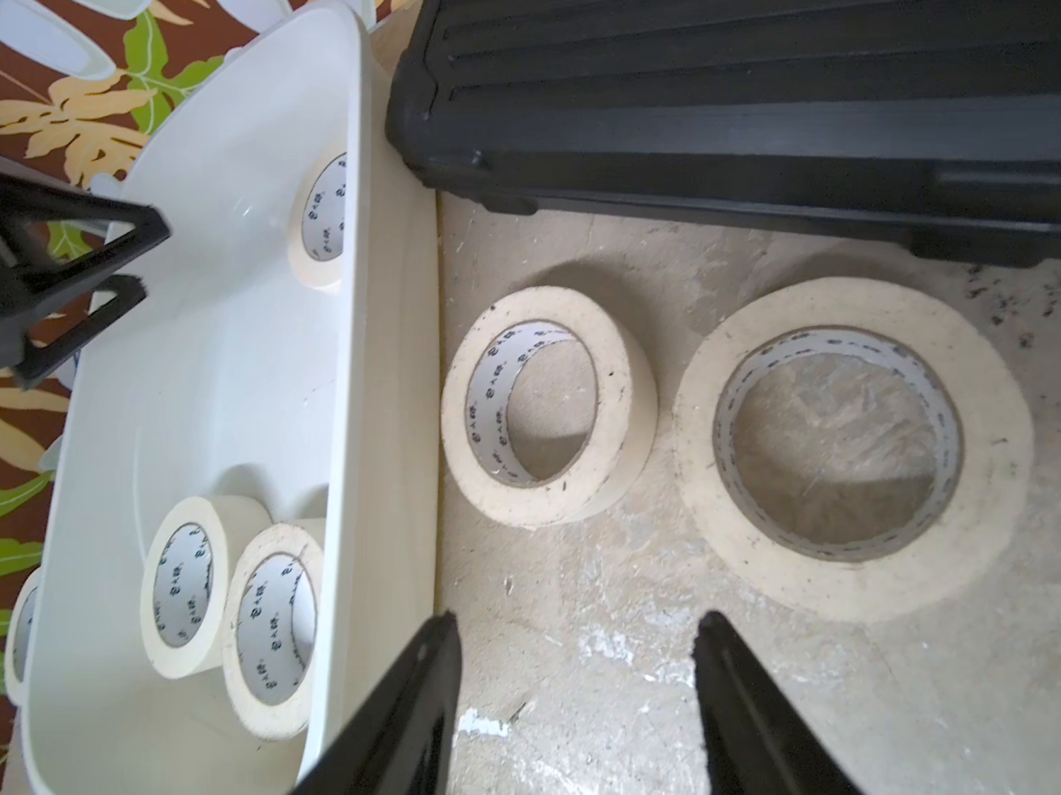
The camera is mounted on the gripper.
If a laser pointer held at the roll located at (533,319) put its dot on the art tape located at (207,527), in which direction across the image was it shining, right or left?
Answer:
left
Would choosing the art tape be an error if the request was for whichever of the art tape and the roll is further left in the image?
Answer:
no
Would the black case located at (991,103) have to move leftward in the picture to reach its centre?
Answer:
yes
